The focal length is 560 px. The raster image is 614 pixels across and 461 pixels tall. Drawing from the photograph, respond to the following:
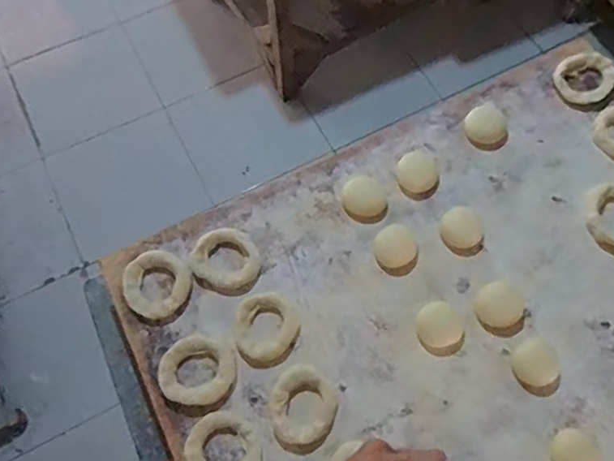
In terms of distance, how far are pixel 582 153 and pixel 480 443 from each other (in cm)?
32.7

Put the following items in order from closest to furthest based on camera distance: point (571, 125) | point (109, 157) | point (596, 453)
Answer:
point (596, 453) → point (571, 125) → point (109, 157)

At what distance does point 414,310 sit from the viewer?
542mm

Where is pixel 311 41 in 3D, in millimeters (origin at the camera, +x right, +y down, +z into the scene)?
(12, -545, 1614)

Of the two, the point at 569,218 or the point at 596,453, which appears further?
the point at 569,218

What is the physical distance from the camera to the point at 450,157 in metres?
0.602

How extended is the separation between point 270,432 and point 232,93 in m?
1.455

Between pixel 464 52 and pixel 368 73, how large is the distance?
41.1 cm

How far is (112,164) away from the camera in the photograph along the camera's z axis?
5.954ft

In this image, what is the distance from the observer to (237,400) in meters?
0.516

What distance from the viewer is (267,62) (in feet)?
5.798

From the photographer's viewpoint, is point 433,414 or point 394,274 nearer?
point 433,414

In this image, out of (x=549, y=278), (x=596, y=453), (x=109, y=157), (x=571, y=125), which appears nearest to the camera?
(x=596, y=453)

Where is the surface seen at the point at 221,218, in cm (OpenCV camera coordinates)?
(-8.8, -1.2, 58.5)

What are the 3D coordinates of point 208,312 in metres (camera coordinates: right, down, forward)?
(-0.096, 0.080, 0.548)

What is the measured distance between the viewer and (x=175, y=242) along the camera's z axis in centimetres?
57.7

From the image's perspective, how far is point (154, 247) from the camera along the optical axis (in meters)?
0.572

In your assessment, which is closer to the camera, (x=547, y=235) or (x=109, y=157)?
(x=547, y=235)

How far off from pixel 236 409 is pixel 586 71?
535mm

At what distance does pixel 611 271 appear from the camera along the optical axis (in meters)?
0.546

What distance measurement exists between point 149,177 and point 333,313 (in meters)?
1.367

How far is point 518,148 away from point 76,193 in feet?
4.864

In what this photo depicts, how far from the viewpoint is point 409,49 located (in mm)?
1909
